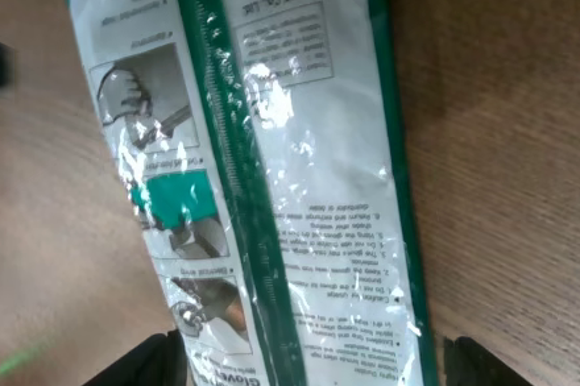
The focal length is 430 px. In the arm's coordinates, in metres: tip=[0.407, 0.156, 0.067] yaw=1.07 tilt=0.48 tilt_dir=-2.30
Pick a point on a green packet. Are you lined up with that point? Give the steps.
Green packet: pixel (237, 61)
Going straight down, the gripper lands at: (389, 253)
Error right in the picture ~ -0.055 m
Error up in the picture ~ 0.062 m
Picture right, in the arm's axes = (cos(yaw), sin(yaw)) = (cos(1.07), sin(1.07)) = (0.480, 0.877)
Picture up, in the arm's axes = (-sin(yaw), cos(yaw)) = (-0.877, 0.480)
Move = error right * picture right + error up * picture up = -0.055 * (0.480, 0.877) + 0.062 * (-0.877, 0.480) = (-0.081, -0.018) m
Target = tip + move = (0.407, 0.156) + (-0.081, -0.018) = (0.326, 0.138) m
Distance to move = sqrt((-0.081)**2 + (-0.018)**2) = 0.083 m
Lined up (within 0.02 m)? 0.083 >= 0.02, so no
